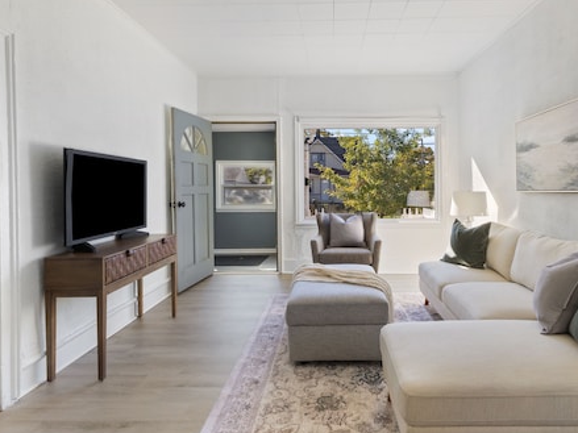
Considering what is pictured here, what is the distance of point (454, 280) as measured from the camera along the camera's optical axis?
3244mm

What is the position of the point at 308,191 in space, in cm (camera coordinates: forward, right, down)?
(582, 30, -37)

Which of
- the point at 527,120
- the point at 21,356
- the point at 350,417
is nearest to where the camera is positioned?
the point at 350,417

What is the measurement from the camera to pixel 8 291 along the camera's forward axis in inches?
97.8

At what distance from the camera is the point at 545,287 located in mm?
2051

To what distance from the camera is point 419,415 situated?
1.58m

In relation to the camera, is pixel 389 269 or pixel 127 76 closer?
pixel 127 76

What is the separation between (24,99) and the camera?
2571mm

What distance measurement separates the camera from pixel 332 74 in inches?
212

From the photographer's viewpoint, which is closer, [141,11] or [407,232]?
[141,11]

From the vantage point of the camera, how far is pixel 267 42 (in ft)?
14.0

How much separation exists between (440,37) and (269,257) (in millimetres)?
4577

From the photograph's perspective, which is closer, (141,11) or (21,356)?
(21,356)

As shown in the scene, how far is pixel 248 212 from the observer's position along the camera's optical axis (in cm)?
768

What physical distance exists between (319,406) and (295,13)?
308 centimetres

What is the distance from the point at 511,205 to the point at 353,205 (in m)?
2.34

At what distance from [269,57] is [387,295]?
3174mm

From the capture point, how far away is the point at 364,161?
571 centimetres

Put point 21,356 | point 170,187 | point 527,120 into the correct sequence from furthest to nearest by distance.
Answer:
point 170,187 → point 527,120 → point 21,356

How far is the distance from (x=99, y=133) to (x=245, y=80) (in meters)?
2.65

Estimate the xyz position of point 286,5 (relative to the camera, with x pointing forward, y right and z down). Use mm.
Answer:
(3364, -17, -1776)

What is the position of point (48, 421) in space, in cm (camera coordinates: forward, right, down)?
(232, -124, 106)

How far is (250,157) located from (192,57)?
2.89 metres
